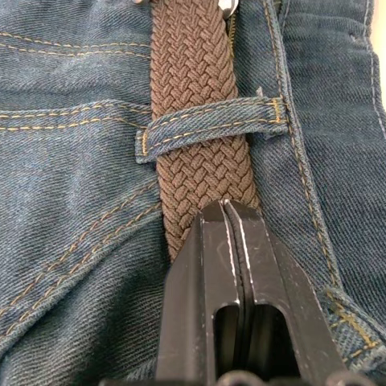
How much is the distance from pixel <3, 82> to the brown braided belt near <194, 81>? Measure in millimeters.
75
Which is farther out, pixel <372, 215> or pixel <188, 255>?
pixel <372, 215>
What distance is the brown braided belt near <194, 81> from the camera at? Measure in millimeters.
105
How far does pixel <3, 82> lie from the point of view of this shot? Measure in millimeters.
121
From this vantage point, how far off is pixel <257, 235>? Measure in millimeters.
70
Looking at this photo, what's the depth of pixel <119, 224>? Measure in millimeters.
94
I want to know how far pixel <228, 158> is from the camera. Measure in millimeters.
98
